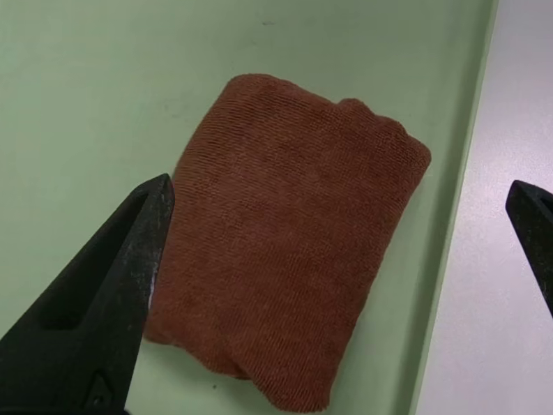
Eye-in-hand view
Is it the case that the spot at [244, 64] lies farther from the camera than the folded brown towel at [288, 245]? Yes
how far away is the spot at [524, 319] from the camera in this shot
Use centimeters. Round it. 20 centimeters
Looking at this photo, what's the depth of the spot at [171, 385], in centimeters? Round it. 20 centimeters
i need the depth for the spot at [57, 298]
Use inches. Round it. 3 inches
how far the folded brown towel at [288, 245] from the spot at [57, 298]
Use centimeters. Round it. 9 centimeters
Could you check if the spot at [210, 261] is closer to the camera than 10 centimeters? No
